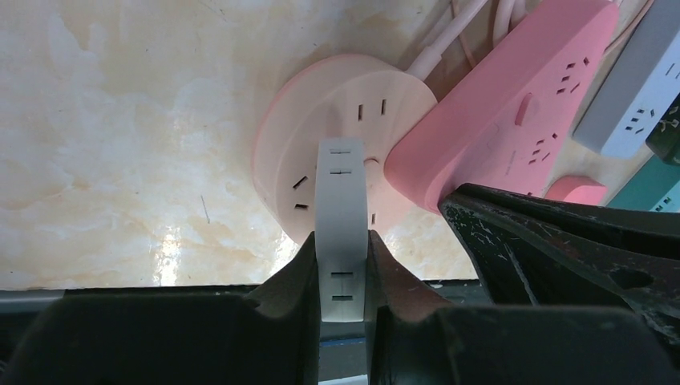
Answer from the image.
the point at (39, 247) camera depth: 17.3 cm
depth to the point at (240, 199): 19.9 cm
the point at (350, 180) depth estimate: 11.3 cm
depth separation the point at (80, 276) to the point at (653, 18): 3.2 cm
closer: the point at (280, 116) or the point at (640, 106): The point at (280, 116)
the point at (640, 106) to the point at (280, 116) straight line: 24.6 cm
